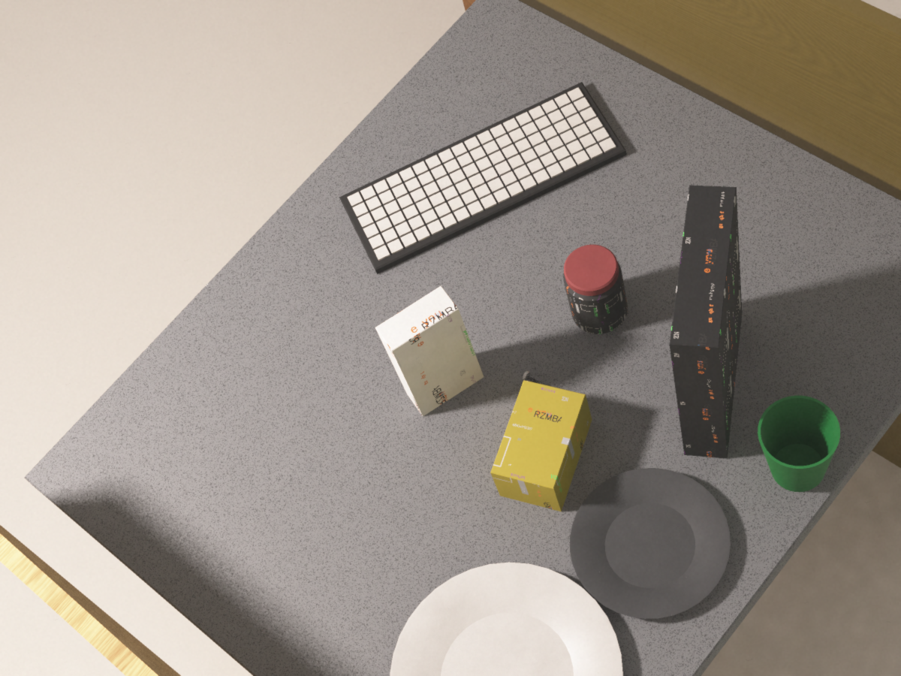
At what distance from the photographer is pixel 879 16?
5.517ft

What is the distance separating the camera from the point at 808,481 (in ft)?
5.490

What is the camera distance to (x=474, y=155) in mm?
1996

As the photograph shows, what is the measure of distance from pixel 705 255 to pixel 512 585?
0.436m

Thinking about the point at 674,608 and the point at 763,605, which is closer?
the point at 674,608

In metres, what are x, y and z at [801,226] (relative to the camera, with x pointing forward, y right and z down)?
(1.873, 0.432, -0.137)

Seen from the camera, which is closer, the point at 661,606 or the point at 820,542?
the point at 661,606

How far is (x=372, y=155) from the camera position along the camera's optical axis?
6.724 feet

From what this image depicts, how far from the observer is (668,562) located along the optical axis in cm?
169.6

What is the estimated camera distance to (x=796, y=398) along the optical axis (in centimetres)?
166.2

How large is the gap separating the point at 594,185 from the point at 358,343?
36.6cm

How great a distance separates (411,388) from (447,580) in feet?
0.743

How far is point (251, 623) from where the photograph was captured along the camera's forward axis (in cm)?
175.9

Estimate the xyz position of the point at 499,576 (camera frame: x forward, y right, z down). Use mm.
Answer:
(1714, 55, 269)

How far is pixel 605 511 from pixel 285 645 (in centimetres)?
39.6

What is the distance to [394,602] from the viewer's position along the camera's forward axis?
5.703 ft
